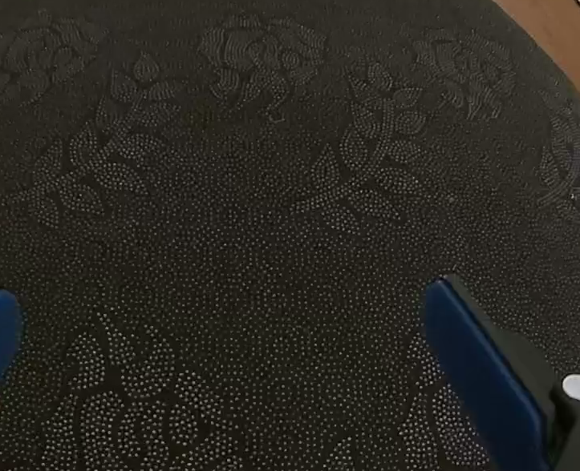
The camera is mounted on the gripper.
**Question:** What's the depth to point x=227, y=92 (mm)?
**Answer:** 305 mm

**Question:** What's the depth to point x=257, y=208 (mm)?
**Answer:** 267 mm

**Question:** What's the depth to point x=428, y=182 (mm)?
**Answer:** 292 mm

